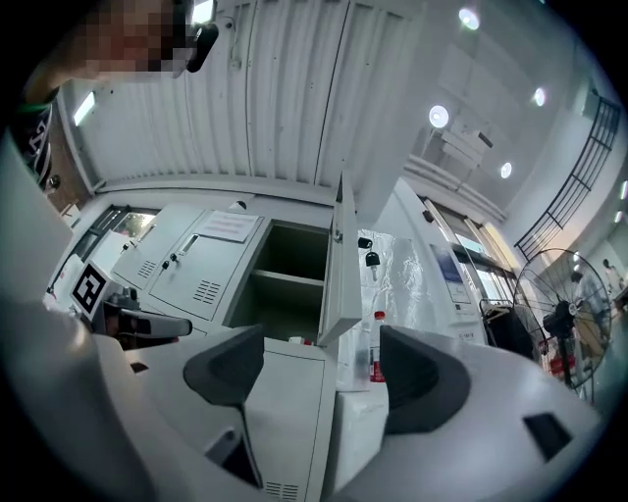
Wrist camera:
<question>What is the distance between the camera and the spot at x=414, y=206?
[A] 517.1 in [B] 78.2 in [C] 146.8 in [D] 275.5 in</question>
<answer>B</answer>
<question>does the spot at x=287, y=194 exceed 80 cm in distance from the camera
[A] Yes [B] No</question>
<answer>A</answer>
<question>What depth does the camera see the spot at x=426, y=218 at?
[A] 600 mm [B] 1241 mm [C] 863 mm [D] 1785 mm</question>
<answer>D</answer>
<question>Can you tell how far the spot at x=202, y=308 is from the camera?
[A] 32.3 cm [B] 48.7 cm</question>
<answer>A</answer>
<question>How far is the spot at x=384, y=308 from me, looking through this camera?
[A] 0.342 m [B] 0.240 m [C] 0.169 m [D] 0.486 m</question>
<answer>D</answer>
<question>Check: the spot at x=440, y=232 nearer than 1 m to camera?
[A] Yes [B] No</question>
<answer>B</answer>
